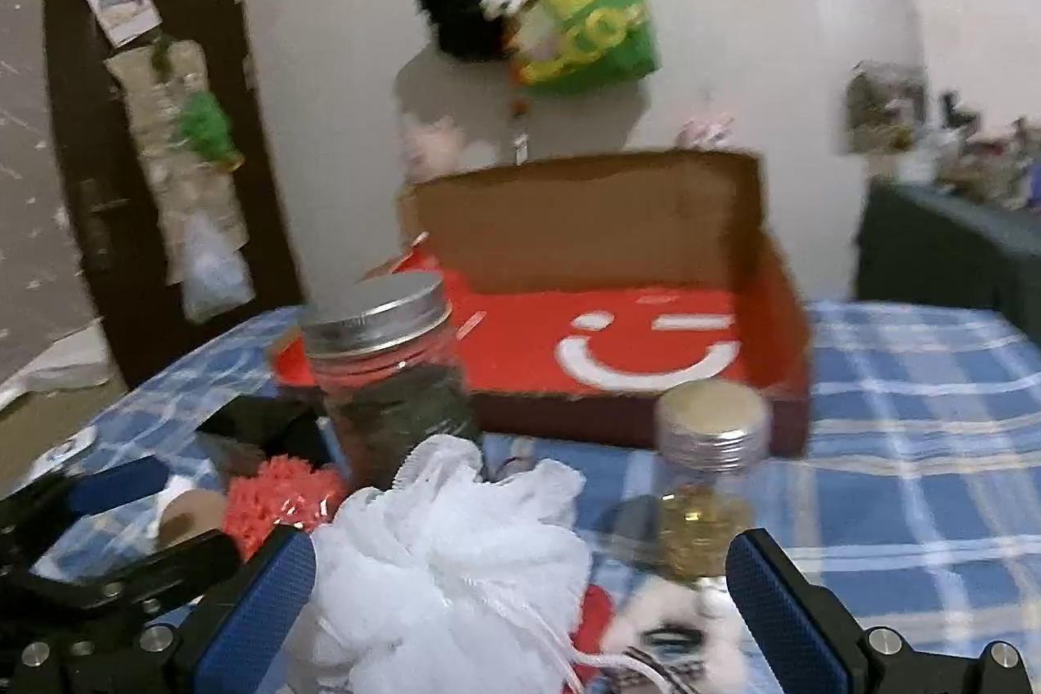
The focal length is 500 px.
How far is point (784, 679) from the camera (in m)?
0.073
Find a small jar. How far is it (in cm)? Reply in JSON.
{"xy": [380, 345], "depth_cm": 16.2}
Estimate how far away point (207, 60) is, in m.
1.148
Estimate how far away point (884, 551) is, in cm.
17.2
